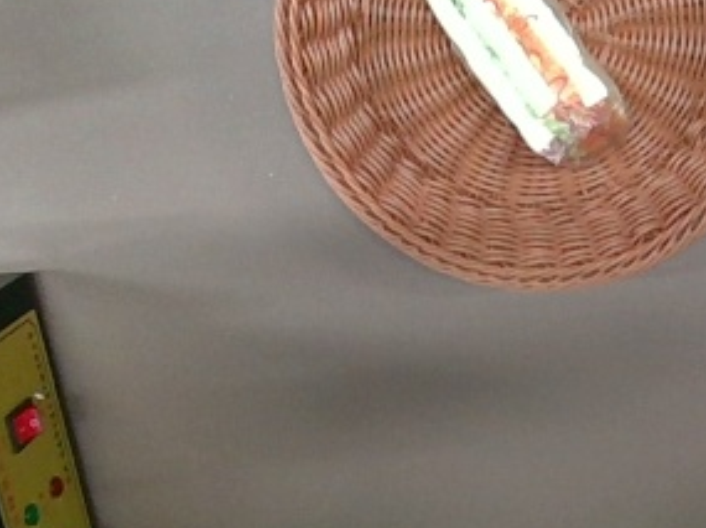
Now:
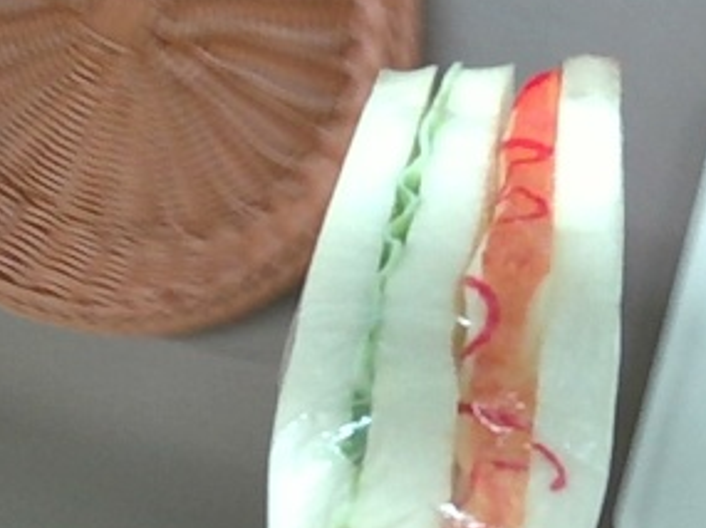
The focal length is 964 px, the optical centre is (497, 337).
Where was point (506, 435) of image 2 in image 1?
out of view
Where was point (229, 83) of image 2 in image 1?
[632, 55]
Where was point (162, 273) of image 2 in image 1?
[621, 222]
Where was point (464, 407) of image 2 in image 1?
out of view
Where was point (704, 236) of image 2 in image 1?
out of view
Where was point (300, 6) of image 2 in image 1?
out of view
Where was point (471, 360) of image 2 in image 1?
out of view
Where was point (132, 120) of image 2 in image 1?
hidden
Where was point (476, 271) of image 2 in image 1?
out of view
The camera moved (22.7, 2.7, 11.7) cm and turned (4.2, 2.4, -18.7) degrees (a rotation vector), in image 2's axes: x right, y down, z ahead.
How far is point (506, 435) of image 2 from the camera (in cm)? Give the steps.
In image 1: out of view, so can't triangulate
Depth by eye ≈ 13.8 cm
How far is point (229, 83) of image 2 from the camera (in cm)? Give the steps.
In image 1: (632, 55)
Lens distortion: small
With the camera's turn undone = (632, 55) rotated by (-4.2, -2.4, 18.7) degrees = (660, 181)
Parallax in x = 660 − 229 = 431 px
Pixels from centre = 660 − 497 = 163 px
Depth = (focal length × move right − pixels from centre × move ahead) / parallax = (964 × 22.7 − 163 × 11.7) / 431 = (21882.8 − 1907.1) / 431 = 19975.7 / 431 = 46.3 cm
